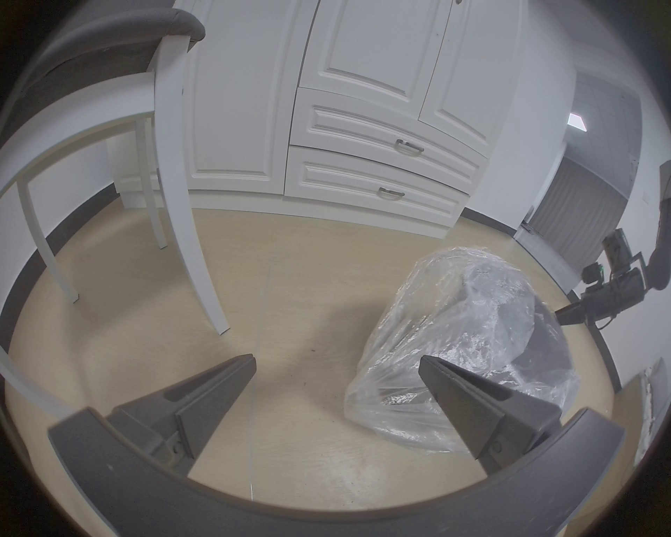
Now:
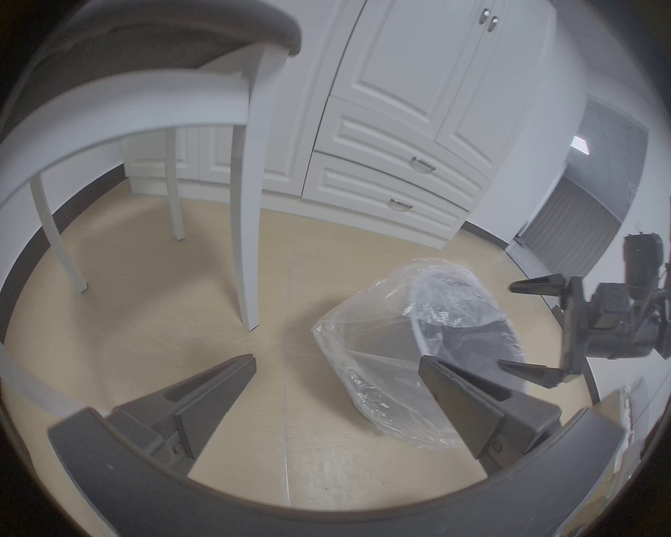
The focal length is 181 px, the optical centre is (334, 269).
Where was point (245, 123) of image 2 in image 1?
[152, 111]
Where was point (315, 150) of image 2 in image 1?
[291, 144]
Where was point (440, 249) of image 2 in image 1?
[441, 239]
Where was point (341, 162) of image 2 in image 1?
[320, 154]
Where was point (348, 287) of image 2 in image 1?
[333, 285]
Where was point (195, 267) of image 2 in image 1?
[174, 273]
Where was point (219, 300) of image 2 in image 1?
[193, 305]
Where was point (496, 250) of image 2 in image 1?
[504, 238]
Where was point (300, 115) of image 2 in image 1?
[272, 111]
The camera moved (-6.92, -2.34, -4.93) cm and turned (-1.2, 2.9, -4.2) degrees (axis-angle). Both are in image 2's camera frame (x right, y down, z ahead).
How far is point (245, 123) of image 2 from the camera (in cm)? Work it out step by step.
Match in image 1: (152, 111)
Lens distortion: too large to triangulate
Depth ≈ 11.3 cm
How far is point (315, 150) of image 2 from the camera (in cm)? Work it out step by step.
Match in image 1: (291, 144)
Lens distortion: too large to triangulate
Depth ≈ 53.8 cm
